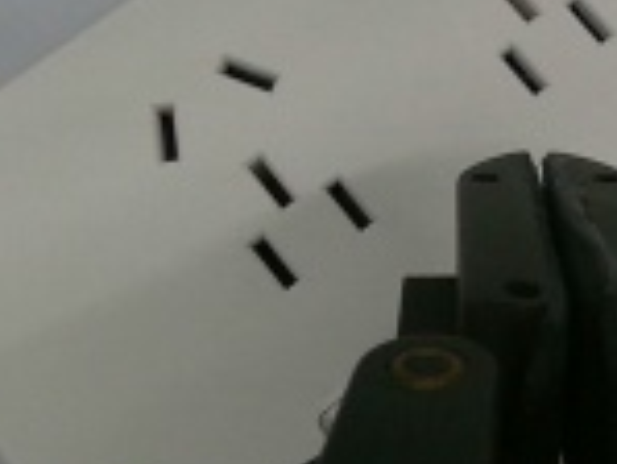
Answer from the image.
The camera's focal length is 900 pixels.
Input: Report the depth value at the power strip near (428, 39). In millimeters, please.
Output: 128 mm.
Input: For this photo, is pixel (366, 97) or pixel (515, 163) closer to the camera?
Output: Pixel (515, 163).
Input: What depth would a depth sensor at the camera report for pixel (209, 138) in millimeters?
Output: 129 mm.
